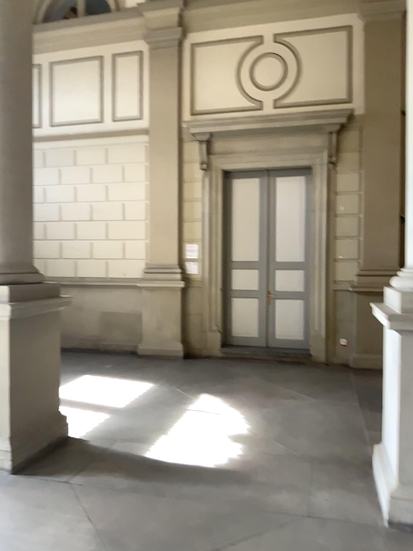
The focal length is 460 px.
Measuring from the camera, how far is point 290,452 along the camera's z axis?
13.0 feet

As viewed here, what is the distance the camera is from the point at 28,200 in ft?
12.9

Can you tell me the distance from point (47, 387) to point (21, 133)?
7.29 ft

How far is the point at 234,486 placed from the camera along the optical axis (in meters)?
3.36

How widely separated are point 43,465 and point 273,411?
94.1 inches

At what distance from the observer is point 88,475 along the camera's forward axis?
11.5 ft

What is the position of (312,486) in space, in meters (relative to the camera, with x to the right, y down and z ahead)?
(0.78, 1.59, 3.36)

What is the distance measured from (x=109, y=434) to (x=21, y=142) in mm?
2747

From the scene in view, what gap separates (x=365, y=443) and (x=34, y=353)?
3015 millimetres

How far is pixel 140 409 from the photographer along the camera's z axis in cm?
498

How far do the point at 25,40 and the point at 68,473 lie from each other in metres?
3.57

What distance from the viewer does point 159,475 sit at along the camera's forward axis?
3.51 meters

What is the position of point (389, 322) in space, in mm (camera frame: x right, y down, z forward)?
(1158, 336, 2891)

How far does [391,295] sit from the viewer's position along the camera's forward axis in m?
2.81

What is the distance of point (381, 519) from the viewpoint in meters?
2.92

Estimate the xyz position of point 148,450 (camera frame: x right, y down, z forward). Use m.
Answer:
(-0.50, 1.57, 4.00)

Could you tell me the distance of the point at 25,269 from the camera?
3934 mm
